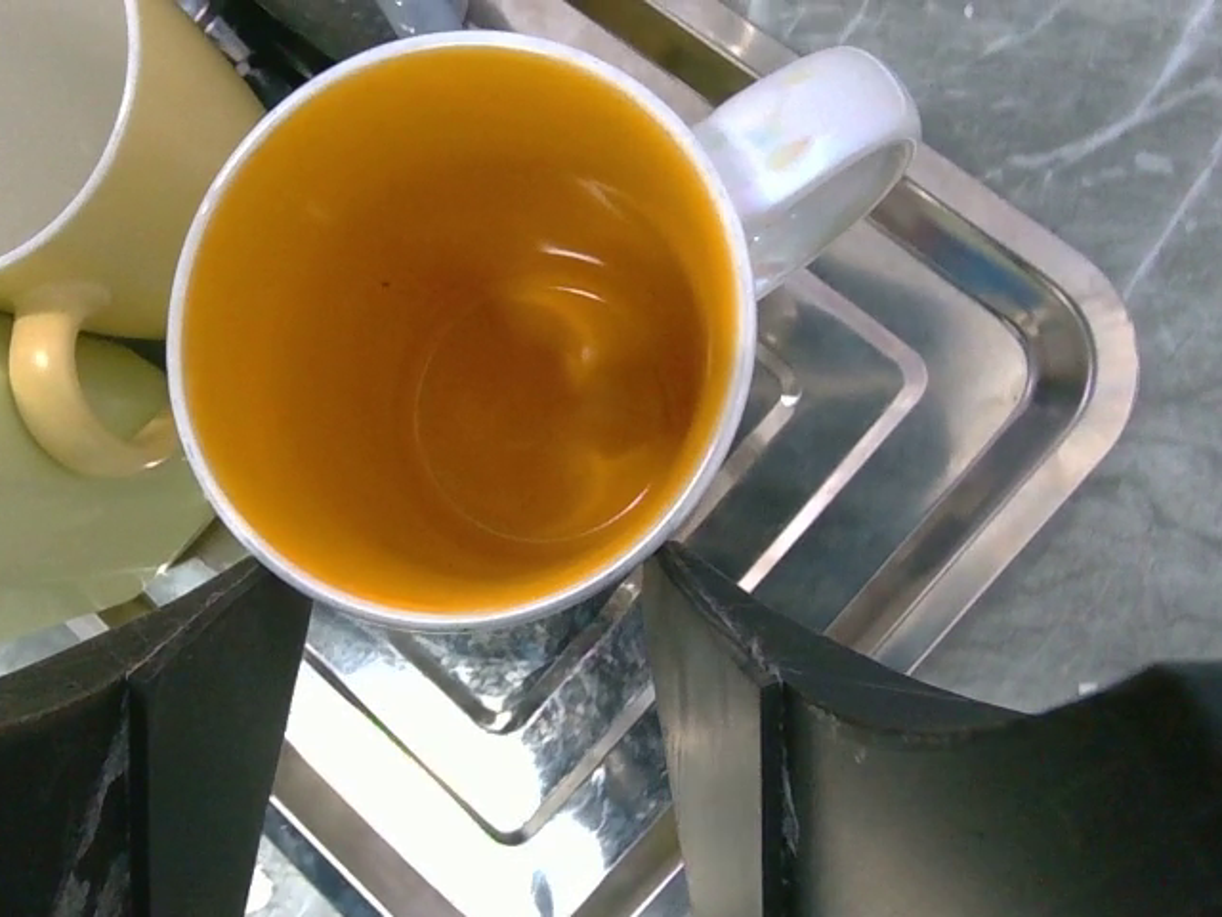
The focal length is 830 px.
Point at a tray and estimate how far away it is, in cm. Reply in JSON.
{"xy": [468, 801], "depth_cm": 23.5}
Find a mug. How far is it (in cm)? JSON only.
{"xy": [485, 256], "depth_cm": 17.6}
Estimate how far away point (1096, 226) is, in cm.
21.4
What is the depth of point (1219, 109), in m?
0.210
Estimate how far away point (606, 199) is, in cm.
14.8
